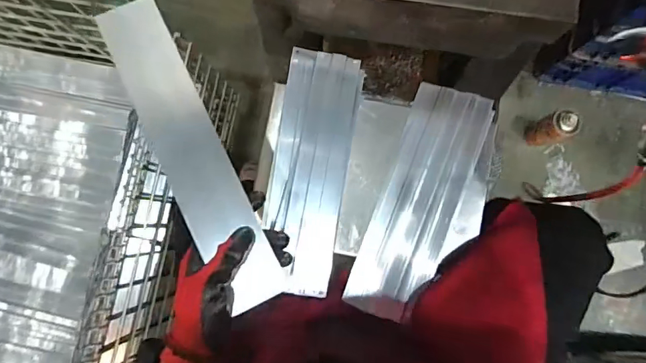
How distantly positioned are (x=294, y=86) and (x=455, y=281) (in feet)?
1.138

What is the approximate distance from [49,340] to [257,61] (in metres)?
0.897

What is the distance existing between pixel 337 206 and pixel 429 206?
5.04 inches

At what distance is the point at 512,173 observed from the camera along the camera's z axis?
3.970 ft

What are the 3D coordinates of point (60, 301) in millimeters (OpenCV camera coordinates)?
(-684, 312, 1168)

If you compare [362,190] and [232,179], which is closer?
[232,179]

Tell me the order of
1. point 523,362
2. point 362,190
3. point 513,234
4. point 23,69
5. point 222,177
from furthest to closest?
point 23,69, point 362,190, point 513,234, point 523,362, point 222,177

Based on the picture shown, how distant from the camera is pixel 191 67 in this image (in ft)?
2.671

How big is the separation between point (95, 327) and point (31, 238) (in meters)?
0.554

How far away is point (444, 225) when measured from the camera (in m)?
0.615

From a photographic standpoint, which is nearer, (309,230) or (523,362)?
(523,362)

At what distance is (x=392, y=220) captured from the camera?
2.055 feet

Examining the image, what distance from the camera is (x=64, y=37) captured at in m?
0.844

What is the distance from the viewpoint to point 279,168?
633mm

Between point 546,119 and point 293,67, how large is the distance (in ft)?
2.544

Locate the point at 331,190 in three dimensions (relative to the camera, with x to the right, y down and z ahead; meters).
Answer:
(0.012, 0.012, 0.620)

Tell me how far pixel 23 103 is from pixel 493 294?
3.544ft

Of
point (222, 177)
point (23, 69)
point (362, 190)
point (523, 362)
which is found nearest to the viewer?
point (222, 177)

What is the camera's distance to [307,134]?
2.028ft

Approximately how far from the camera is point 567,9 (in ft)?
1.627

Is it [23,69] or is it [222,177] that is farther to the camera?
[23,69]

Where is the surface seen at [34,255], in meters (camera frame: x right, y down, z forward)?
(-0.713, 0.182, 1.107)

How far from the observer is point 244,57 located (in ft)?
3.825
